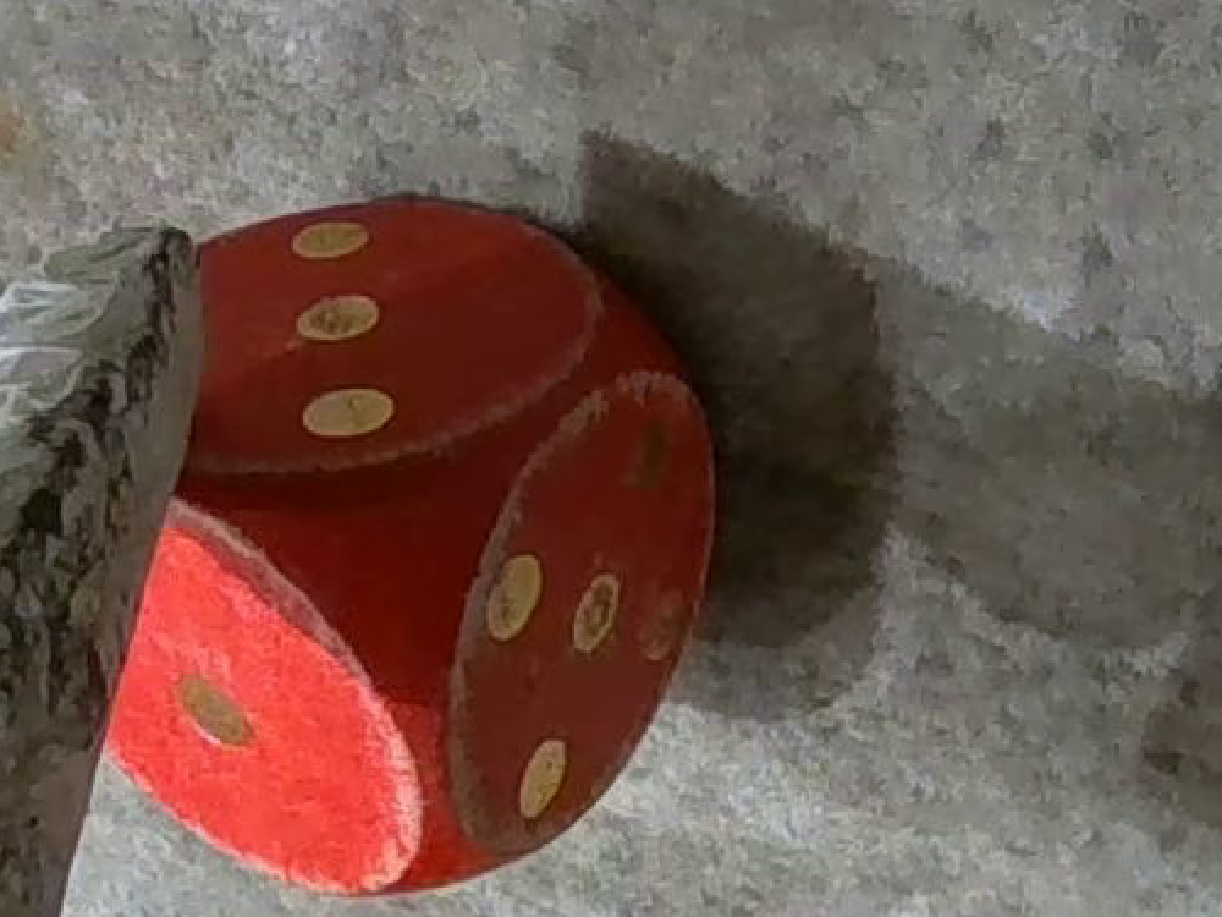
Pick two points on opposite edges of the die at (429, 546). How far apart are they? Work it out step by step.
True size ≈ 6.3 cm
Opposite edges: (364, 895), (492, 212)
Size in pixels = √((492 − 364)² + (895 − 212)²) = 695 px
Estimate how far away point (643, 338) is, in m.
0.143
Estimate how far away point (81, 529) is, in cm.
9.6
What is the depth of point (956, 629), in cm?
15.8
